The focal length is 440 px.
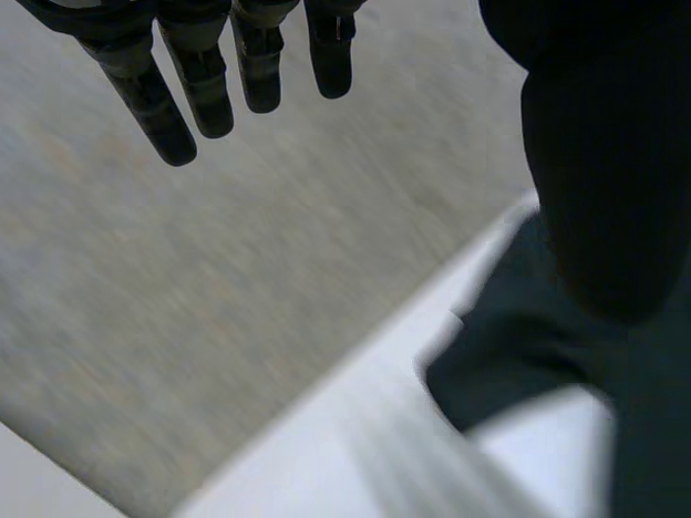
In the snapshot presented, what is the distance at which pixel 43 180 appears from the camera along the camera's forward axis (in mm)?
496

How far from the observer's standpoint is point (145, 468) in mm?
577

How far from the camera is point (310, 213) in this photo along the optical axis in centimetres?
58.6

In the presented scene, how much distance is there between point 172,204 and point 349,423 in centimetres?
34.3

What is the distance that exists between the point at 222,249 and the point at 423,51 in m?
0.383

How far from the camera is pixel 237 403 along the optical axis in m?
0.599

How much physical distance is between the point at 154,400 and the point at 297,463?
20.9 cm

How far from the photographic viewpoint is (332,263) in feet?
1.988

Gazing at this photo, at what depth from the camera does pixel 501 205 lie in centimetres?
66.4

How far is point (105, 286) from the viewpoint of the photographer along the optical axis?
0.531m

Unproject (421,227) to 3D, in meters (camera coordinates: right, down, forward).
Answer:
(0.110, -0.046, 0.634)

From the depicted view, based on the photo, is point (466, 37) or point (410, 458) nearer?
point (410, 458)

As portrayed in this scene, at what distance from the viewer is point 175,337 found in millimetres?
562

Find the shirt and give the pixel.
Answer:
[509, 364]

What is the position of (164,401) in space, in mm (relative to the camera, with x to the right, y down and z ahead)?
(-239, 189, 571)

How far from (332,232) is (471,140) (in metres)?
0.246

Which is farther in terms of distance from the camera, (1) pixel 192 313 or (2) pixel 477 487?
(1) pixel 192 313

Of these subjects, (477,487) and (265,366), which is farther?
(265,366)
